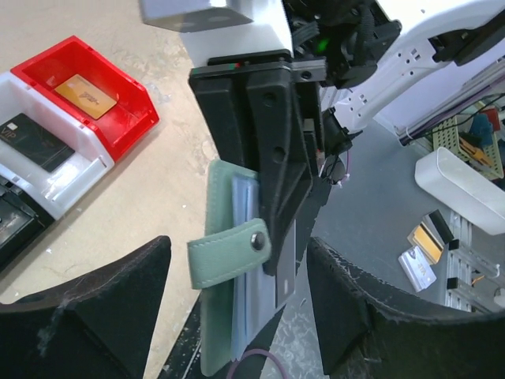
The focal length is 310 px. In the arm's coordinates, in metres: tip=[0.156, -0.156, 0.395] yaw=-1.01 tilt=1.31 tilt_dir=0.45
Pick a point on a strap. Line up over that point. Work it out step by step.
Strap: pixel (219, 257)
Spot straight below the gripper: (153, 312)
Offset right in the image ≈ -0.011 m (measured parallel to the ground, though from here the point appears right of the landing spot)
Offset up in the image ≈ -0.008 m (measured parallel to the ground, though from here the point appears above the landing spot)
Image right, in the arm's axes = (cos(yaw), sin(yaw)) = (cos(-1.01), sin(-1.01)) = (0.532, -0.847)
Image up, in the arm's axes = (-sin(yaw), cos(yaw)) = (0.847, 0.532)
Move = offset right × image right + offset up × image up = -0.011 × (0.532, -0.847) + (-0.008) × (0.847, 0.532) = (-0.013, 0.005) m
Goal = tip + move = (0.156, -0.156) + (-0.013, 0.005) = (0.143, -0.151) m
Distance to move = √((-0.013)² + 0.005²) = 0.014 m
Already lined up (within 0.02 m)? 0.014 < 0.02, so yes
